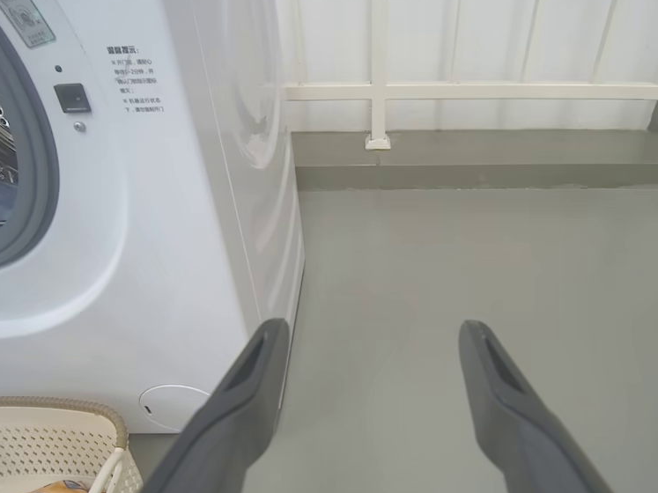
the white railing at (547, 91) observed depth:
1166 mm.
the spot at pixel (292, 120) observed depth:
1387 mm.
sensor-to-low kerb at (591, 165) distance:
1126 mm.
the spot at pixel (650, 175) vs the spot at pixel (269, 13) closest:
The spot at pixel (269, 13).
